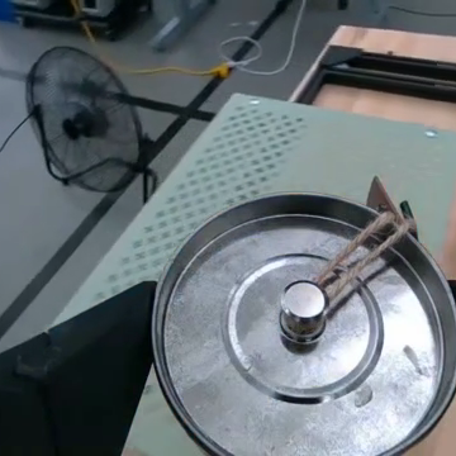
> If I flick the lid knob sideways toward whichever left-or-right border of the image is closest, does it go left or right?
right
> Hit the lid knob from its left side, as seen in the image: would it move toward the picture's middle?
no
